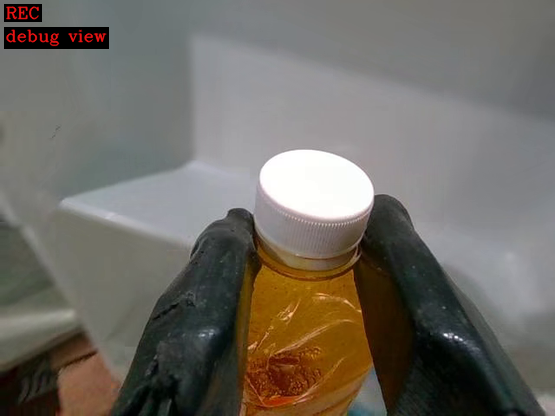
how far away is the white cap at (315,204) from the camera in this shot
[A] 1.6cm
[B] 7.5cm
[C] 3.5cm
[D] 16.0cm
B

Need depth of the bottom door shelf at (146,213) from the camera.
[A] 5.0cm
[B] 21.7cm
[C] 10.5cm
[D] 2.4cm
B

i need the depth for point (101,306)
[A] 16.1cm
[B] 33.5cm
B

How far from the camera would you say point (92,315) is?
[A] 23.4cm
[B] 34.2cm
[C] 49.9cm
B

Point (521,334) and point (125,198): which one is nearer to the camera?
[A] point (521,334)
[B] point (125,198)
A

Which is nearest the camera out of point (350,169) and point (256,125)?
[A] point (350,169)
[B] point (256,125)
A

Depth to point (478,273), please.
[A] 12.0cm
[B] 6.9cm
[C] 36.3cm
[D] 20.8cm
D

